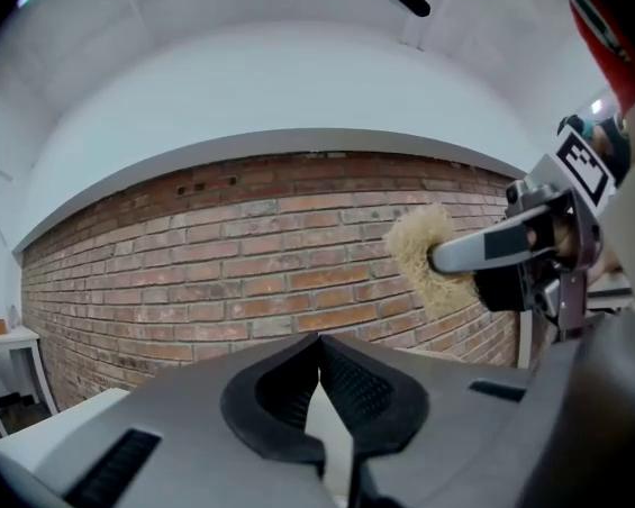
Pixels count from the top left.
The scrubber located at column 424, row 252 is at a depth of 12.5 cm.
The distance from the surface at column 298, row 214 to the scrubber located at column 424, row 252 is 42.2 cm.
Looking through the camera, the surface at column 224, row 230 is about 46.9 cm away.
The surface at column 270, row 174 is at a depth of 51.8 cm.
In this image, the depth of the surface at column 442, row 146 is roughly 49.8 cm.
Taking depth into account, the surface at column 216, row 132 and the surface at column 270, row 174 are 21.1 cm apart.
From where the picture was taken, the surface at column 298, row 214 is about 50.3 cm away.
